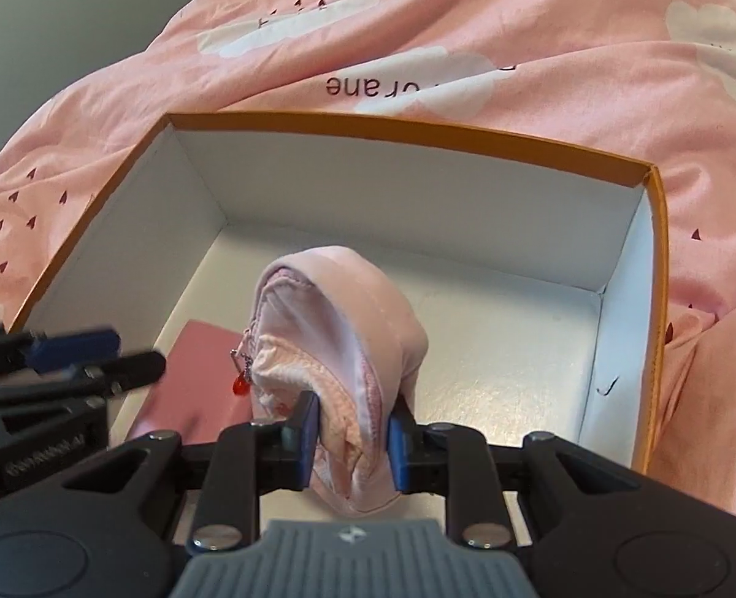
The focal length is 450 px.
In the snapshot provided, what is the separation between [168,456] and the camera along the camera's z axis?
0.256 feet

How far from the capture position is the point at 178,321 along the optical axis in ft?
1.051

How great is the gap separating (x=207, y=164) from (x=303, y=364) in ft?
0.735

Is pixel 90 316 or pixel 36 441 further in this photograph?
pixel 90 316

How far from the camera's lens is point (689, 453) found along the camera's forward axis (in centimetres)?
15.5

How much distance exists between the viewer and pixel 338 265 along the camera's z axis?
0.407ft

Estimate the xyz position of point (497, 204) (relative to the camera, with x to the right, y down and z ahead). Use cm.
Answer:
(7.1, -5.1, 24.0)

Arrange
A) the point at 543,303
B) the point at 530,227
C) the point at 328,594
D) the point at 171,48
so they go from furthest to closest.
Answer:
the point at 171,48 > the point at 543,303 > the point at 530,227 > the point at 328,594

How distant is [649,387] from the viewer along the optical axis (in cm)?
14.0

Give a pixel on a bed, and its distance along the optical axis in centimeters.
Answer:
(545, 5), 32.7 centimeters

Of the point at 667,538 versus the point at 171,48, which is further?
the point at 171,48

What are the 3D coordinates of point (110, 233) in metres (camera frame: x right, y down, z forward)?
(-0.162, -0.041, 0.255)

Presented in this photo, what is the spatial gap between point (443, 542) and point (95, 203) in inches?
10.67

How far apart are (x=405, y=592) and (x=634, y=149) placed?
325mm

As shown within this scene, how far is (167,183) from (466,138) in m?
0.204

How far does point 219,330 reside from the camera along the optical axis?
0.924ft

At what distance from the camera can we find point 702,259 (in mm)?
247

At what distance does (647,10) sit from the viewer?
1.043ft
